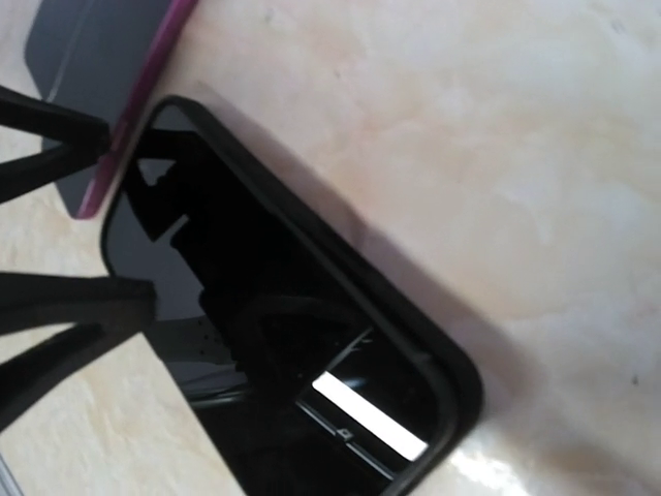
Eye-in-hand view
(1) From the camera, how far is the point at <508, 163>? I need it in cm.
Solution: 11.8
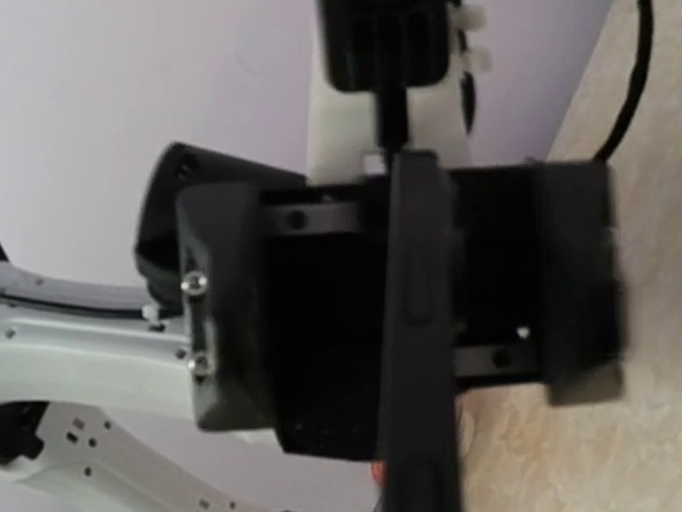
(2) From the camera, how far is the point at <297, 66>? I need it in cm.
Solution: 78.4
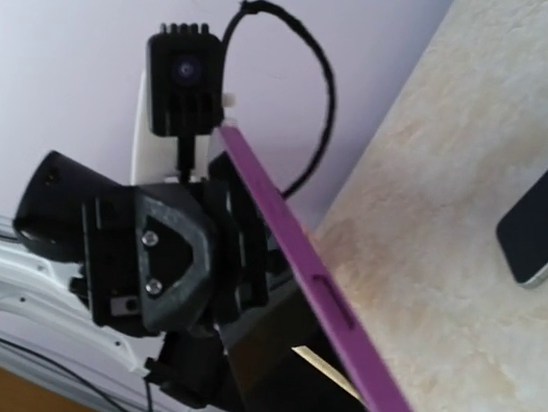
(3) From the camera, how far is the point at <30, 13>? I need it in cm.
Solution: 65.2
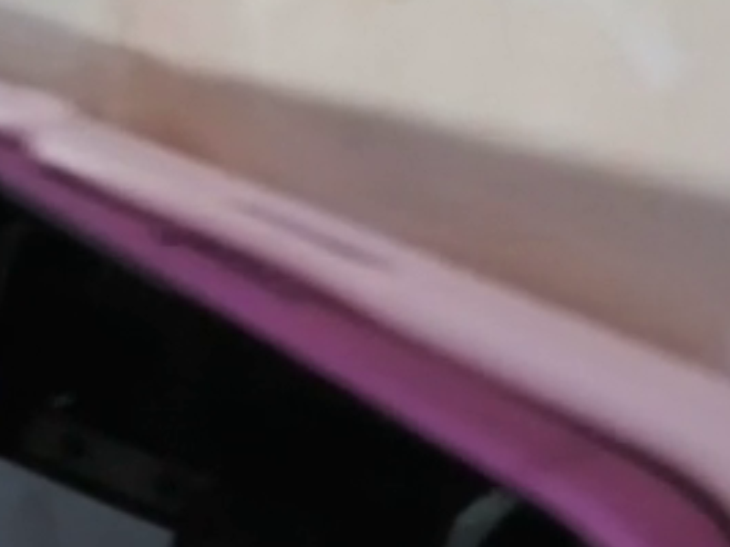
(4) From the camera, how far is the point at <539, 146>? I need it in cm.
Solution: 9.7
